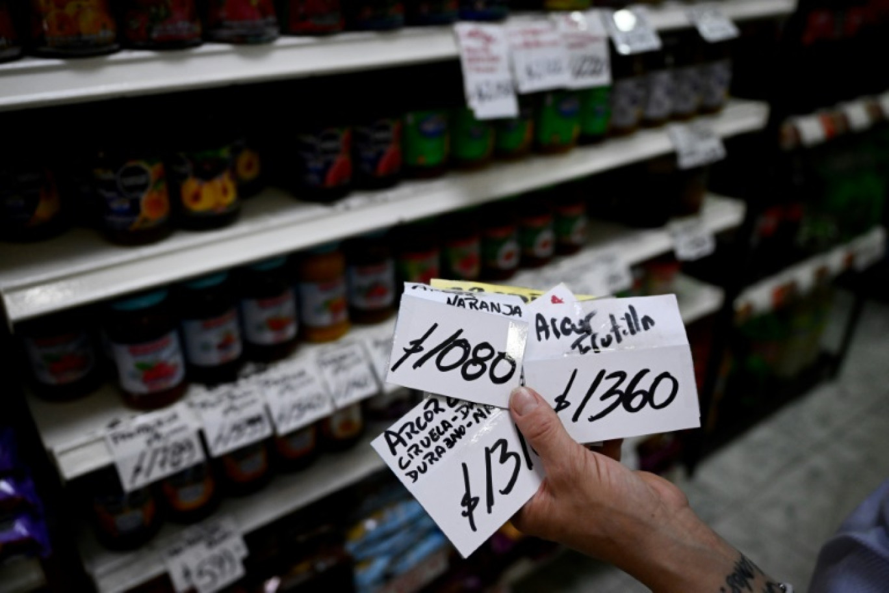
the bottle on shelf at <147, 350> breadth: 6.3 cm
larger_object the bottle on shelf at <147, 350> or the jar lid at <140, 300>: the bottle on shelf
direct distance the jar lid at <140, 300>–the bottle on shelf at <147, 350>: 4.9 cm
